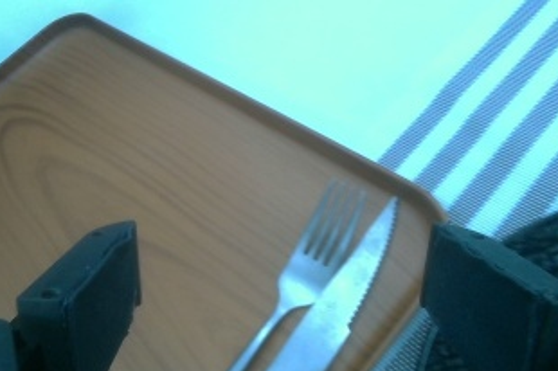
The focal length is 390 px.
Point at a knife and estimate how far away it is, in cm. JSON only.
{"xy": [315, 343], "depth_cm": 17.4}
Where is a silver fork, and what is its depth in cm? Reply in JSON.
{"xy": [319, 253], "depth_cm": 19.6}
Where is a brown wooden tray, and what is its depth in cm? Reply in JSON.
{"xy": [94, 139], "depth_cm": 27.8}
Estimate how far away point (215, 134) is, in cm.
25.3
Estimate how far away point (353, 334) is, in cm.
17.4
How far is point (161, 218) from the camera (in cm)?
23.2
